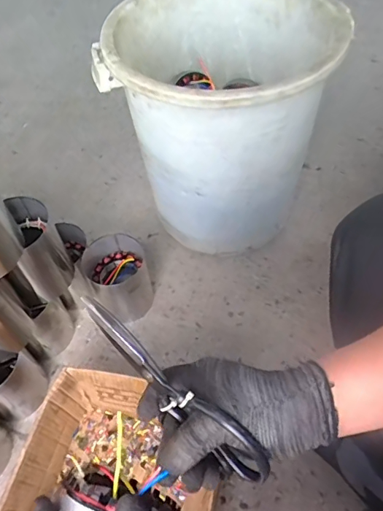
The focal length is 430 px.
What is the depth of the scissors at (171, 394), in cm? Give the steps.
Edge pixels: (81, 298), (269, 473)
Actual size across the view ≈ 21.1 cm
Size in pixels = sqrt((269 - 81)^2 + (473 - 298)^2) = 257 px
Depth = focal length * actual size / size in pixels = 430 * 21.1 / 257 = 35.3 cm
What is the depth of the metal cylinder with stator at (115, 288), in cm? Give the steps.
Edge pixels: (100, 236), (141, 318)
Actual size across the view ≈ 19.4 cm
Size in pixels = sqrt((141 - 100)^2 + (318 - 236)^2) = 92 px
Depth = focal length * actual size / size in pixels = 430 * 19.4 / 92 = 90.7 cm
